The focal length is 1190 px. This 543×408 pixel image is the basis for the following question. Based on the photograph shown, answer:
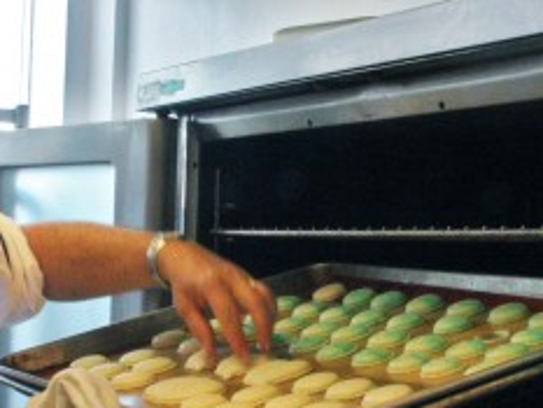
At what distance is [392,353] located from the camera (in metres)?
1.48

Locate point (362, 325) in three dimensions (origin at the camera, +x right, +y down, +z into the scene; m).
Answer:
(0.12, 0.16, 1.60)

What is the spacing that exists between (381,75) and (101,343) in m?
0.55

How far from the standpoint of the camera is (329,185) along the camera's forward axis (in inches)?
76.0

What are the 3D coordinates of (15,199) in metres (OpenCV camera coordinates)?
(-0.60, -0.01, 2.76)

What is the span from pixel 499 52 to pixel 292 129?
43 centimetres

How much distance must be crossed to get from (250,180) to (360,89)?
0.43 meters

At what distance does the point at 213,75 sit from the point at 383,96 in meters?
0.38

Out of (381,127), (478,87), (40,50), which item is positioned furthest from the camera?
(40,50)

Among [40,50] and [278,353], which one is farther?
[40,50]

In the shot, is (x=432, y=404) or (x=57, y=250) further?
(x=57, y=250)

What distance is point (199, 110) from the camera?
75.2 inches

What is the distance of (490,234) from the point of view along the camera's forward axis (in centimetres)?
138

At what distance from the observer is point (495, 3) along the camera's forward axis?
1.29 m

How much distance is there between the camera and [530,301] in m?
1.58

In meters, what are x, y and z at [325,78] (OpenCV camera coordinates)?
(0.07, -0.16, 1.57)

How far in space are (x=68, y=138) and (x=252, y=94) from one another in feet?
2.48

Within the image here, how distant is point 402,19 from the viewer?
4.70 feet

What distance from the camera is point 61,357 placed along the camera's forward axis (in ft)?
5.40

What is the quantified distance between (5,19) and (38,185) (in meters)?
2.26

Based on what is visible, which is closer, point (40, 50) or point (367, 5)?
point (367, 5)

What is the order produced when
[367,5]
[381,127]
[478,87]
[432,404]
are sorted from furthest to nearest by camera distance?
[367,5] > [381,127] > [478,87] > [432,404]

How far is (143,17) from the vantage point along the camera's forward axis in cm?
379
